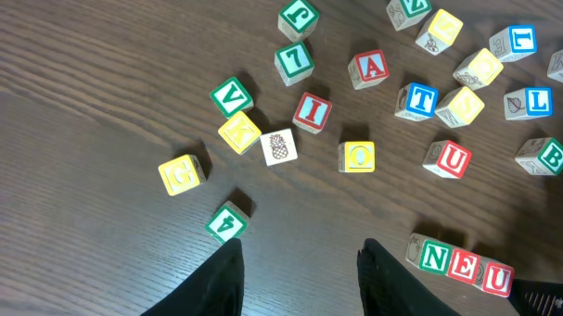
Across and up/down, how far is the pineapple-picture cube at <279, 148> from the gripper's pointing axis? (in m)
left: 0.018 metres and down: 0.053 metres
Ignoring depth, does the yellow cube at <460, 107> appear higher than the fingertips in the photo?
yes
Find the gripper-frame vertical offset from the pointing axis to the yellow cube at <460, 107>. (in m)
down: 0.024 metres
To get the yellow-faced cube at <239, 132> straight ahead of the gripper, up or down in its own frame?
down
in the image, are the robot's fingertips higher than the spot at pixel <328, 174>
no
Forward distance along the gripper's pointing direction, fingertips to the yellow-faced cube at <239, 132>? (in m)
0.191 metres
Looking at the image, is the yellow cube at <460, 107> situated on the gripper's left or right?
right
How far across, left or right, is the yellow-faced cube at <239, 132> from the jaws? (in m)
left: 0.055 metres
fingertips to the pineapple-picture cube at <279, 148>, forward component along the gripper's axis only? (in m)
0.186 metres
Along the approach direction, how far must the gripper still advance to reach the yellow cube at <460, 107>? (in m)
0.225 metres
